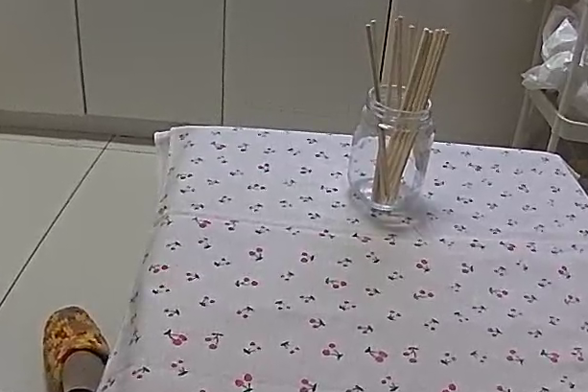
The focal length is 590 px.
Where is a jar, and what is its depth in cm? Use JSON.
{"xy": [392, 142], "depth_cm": 56.8}
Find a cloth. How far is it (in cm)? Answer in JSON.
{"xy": [308, 358], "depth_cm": 45.4}
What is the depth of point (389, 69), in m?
0.593
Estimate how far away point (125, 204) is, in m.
1.345
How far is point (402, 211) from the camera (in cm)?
62.0
